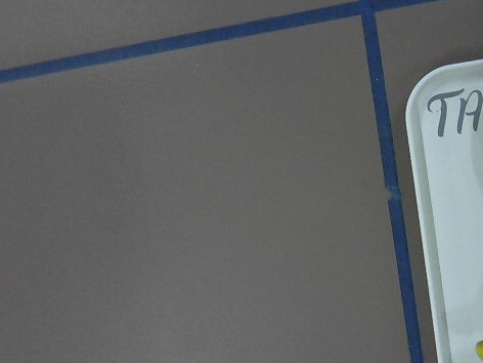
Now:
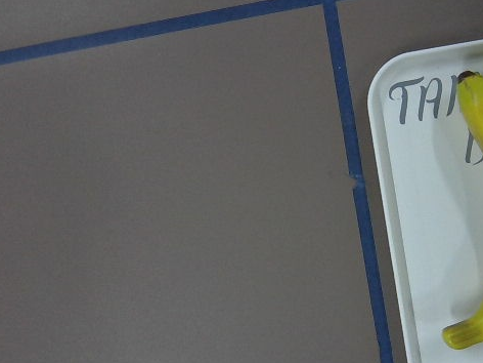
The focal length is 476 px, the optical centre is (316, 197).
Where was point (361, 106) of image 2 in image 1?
[399, 117]
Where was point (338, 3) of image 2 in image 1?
[377, 14]
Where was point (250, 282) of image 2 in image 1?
[284, 291]
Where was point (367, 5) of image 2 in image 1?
[407, 15]
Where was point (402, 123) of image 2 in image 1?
[440, 136]
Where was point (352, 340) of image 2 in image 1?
[385, 351]
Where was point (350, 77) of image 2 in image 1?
[388, 89]
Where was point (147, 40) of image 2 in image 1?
[186, 51]
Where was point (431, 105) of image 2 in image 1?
[470, 117]
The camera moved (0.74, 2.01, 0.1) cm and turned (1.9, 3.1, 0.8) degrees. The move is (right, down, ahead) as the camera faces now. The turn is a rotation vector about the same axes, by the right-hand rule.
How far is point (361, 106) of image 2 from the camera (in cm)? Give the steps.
Same point in image 1: (399, 117)
Lens distortion: small
With the camera's turn undone = (399, 117) rotated by (-1.9, -3.1, -0.8) degrees = (371, 133)
Shift in y = 133 - 106 = 27 px
Pixels from centre = 133 - 197 = -64 px
Depth = (focal length × move down - pixels from centre × move ahead) / shift = (476 × 2.01 - (-64) × 0.1) / 27 = (956.76 - (-6.4)) / 27 = 963.16 / 27 = 35.7 cm
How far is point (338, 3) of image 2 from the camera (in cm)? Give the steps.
Same point in image 1: (377, 14)
Lens distortion: small
With the camera's turn undone = (377, 14) rotated by (-1.9, -3.1, -0.8) degrees = (348, 32)
Shift in y = 32 - 3 = 29 px
Pixels from centre = 32 - 197 = -165 px
Depth = (focal length × move down - pixels from centre × move ahead) / shift = (476 × 2.01 - (-165) × 0.1) / 29 = (956.76 - (-16.5)) / 29 = 973.26 / 29 = 33.6 cm
